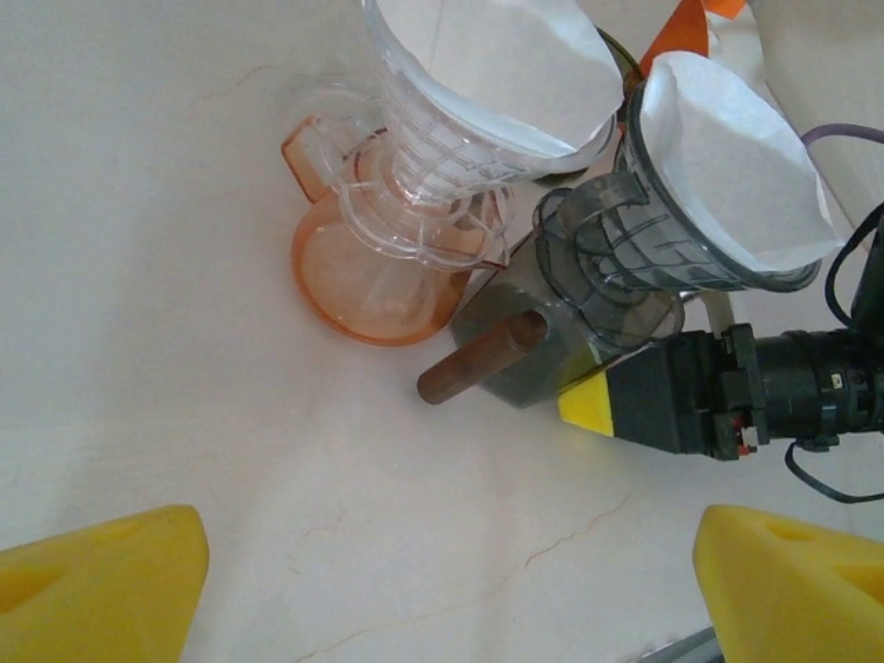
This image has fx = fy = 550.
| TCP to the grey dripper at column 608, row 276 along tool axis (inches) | 6.4 |
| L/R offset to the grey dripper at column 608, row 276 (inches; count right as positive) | 2.8 |
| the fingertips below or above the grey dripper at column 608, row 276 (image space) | below |
